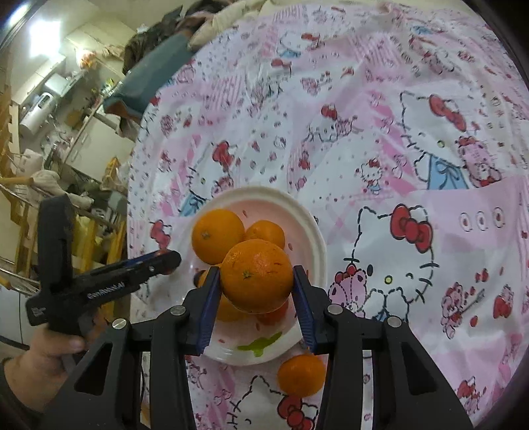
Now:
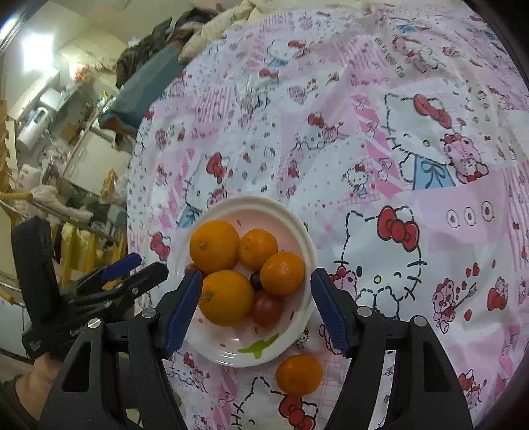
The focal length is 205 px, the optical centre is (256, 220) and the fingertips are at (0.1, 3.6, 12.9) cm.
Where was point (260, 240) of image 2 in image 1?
[267, 232]
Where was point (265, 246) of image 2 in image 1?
[272, 239]
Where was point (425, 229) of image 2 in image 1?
[438, 231]
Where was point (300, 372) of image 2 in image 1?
[303, 373]
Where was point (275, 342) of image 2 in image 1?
[277, 340]
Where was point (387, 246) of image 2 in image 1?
[400, 245]
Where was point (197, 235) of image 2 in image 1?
[200, 224]
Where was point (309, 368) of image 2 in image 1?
[312, 369]
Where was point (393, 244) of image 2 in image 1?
[406, 243]
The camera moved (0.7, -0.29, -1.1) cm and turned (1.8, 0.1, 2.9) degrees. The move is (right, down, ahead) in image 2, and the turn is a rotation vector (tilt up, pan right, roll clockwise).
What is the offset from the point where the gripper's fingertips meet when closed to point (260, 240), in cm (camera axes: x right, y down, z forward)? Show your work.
Same point in image 1: (267, 232)
Lens distortion: small
With the camera's turn undone = (267, 232) rotated by (-1.8, -0.1, -2.9) degrees = (267, 238)
Shift in x = 267 - 260 = 7 px, too small to triangulate
Depth by eye: about 20.7 cm
Right of the camera = (x - centre x) * depth / focal length = (260 - 256) * 20.7 / 205 = 0.4 cm
Down from the camera = (y - centre y) * depth / focal length = (240 - 220) * 20.7 / 205 = 2.0 cm
Offset = (right, down, depth) - fingertips = (0.4, 2.0, 20.7) - (0.1, 3.6, 12.9) = (0.3, -1.6, 7.8) cm
Between the fingers? no
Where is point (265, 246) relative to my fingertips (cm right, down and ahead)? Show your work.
Same point in image 1: (272, 239)
Lens distortion: small
With the camera's turn undone = (272, 239) rotated by (-1.8, -0.1, -2.9) degrees = (273, 245)
Shift in x = 273 - 265 = 8 px, too small to triangulate
Depth by eye: about 20.4 cm
Right of the camera = (x - centre x) * depth / focal length = (265 - 256) * 20.4 / 205 = 0.9 cm
Down from the camera = (y - centre y) * depth / focal length = (246 - 220) * 20.4 / 205 = 2.6 cm
Offset = (right, down, depth) - fingertips = (0.9, 2.6, 20.4) - (0.1, 3.6, 12.9) = (0.8, -1.0, 7.5) cm
Between the fingers? no
